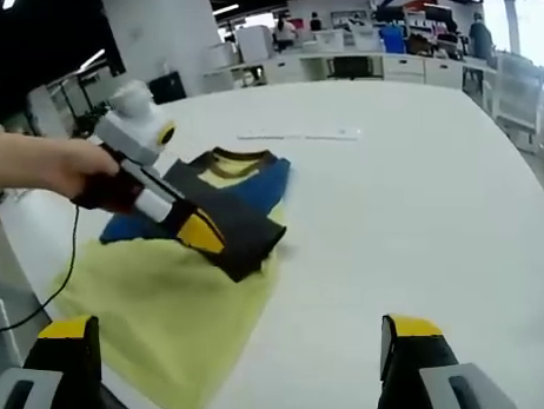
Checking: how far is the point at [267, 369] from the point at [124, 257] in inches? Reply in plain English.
The distance separating the point at [267, 369] and the point at [124, 257] is roughly 11.0 inches.
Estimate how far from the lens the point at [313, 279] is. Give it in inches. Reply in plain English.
The depth of the point at [313, 279] is 10.3 inches.
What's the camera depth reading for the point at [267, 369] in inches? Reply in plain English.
Relative to the camera, the point at [267, 369] sits at a depth of 7.5 inches.
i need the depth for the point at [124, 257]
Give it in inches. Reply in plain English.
From the lens, the point at [124, 257] is about 13.2 inches away.
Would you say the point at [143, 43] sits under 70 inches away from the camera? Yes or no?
no
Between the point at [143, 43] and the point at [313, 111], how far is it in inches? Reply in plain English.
In the real scene, the point at [313, 111] and the point at [143, 43] are separated by 120.6 inches, point to point.
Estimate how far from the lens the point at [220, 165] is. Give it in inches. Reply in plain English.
The z-distance from the camera to the point at [220, 165] is 19.5 inches.
